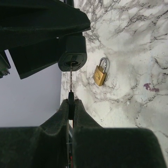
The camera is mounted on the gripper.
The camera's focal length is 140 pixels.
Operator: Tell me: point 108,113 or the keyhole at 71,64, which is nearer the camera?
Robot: The keyhole at 71,64
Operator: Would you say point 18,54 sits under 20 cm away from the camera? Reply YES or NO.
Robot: YES
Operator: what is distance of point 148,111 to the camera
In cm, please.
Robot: 18.6 cm
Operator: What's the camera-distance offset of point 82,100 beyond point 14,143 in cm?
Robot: 37.4 cm
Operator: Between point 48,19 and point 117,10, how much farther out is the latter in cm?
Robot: 14.6 cm
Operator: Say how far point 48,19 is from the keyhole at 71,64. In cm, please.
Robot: 4.9 cm
